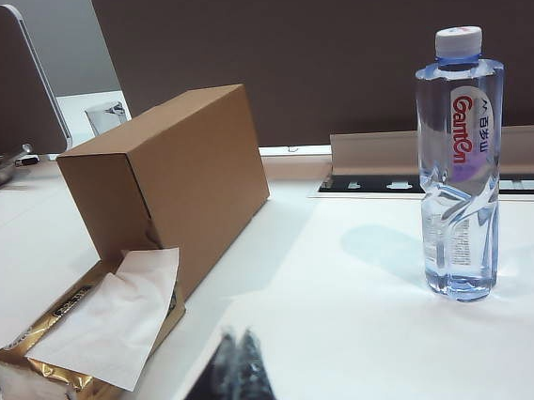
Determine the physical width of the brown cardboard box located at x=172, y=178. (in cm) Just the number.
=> 23.9
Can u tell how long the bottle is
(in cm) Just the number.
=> 23.5
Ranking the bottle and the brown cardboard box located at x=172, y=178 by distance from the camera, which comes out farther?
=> brown cardboard box
